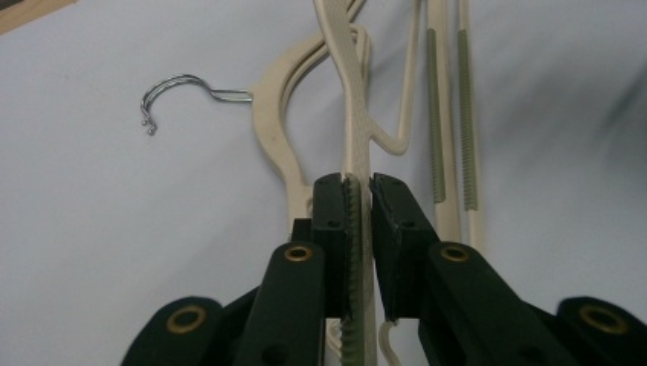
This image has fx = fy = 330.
Distance from pixel (110, 351) to pixel (170, 176)? [inches] Format: JSON
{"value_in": 3.8}

How far off is pixel (136, 223) from whoever took this picture? [inches] Format: JSON
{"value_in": 7.4}

Measure the straight-line distance from pixel (261, 80) to pixel (136, 223). [inches] Format: JSON
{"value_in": 4.8}

From this vantage point, how far off is pixel (261, 80)? [inches] Format: JSON
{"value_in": 9.2}

